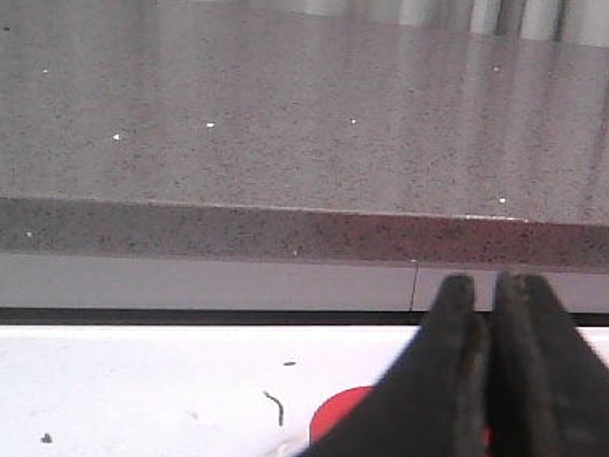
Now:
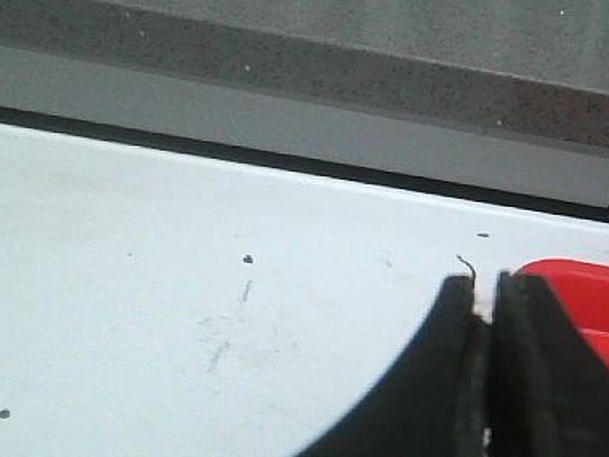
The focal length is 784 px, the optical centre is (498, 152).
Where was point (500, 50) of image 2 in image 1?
[291, 179]
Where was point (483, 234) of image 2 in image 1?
[290, 363]
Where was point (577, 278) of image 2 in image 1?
hidden
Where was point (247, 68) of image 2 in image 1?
[28, 234]
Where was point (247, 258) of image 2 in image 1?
[46, 438]
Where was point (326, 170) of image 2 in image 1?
[125, 319]
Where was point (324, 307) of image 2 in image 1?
out of view
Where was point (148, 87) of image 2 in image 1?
out of view
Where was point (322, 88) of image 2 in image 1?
[112, 244]
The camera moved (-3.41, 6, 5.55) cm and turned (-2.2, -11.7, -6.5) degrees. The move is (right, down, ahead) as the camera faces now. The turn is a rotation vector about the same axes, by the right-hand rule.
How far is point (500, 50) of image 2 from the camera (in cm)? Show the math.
Match in image 1: (291, 179)
Lens distortion: small
With the camera's turn undone = (291, 179) rotated by (2.2, 11.7, 6.5) degrees = (455, 135)
Disparity in y = 135 - 50 = 85 px
Pixels from centre = 135 - 152 = -17 px
Depth = (focal length * move down - pixels from centre * move ahead) / disparity = (784 * 6 - (-17) * 5.55) / 85 = (4704 - (-94.35)) / 85 = 4798.35 / 85 = 56.5 cm
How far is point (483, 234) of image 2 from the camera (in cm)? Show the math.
Match in image 1: (290, 363)
Lens distortion: small
With the camera's turn undone = (290, 363) rotated by (2.2, 11.7, 6.5) degrees = (436, 309)
Disparity in y = 309 - 234 = 75 px
Pixels from centre = 309 - 152 = 157 px
Depth = (focal length * move down - pixels from centre * move ahead) / disparity = (784 * 6 - 157 * 5.55) / 75 = (4704 - 871.35) / 75 = 3832.65 / 75 = 51.1 cm
